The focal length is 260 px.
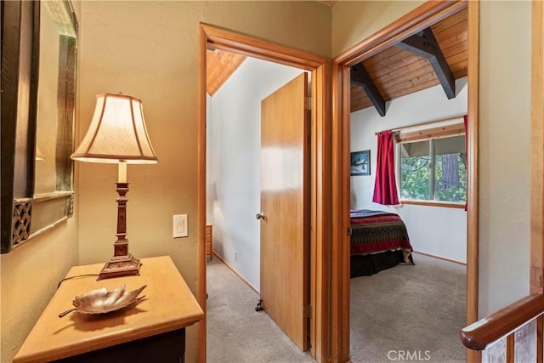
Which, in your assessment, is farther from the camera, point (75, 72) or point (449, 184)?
point (449, 184)

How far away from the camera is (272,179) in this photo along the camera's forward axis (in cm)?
239

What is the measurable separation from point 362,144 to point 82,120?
5.37 meters

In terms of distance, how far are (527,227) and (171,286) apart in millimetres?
1281

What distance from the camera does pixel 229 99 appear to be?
3.85m

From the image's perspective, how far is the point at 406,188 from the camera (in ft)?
16.4

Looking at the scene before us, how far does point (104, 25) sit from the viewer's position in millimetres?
1247

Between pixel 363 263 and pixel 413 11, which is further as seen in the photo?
pixel 363 263

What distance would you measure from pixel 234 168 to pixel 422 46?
9.88 feet

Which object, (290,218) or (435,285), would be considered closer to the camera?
(290,218)

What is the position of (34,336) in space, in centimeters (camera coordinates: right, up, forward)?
(-55, -36, 61)

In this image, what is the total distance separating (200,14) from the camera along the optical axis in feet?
4.74

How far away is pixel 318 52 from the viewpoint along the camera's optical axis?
5.88 ft

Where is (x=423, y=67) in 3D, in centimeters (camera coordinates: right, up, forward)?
(241, 181, 420)

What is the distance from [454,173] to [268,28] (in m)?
4.06

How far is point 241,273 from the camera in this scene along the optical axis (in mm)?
3299

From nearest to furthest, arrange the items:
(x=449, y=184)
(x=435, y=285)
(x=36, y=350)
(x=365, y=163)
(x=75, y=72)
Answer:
(x=36, y=350) → (x=75, y=72) → (x=435, y=285) → (x=449, y=184) → (x=365, y=163)

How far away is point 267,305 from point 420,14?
2414 millimetres

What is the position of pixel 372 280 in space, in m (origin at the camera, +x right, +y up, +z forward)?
(1.28, -1.25, 3.35)

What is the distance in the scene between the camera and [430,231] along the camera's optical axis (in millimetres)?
4480

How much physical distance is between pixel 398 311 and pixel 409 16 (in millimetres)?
2467

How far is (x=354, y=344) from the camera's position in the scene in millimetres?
2023

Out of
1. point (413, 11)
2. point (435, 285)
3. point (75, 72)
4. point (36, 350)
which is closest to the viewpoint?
point (36, 350)
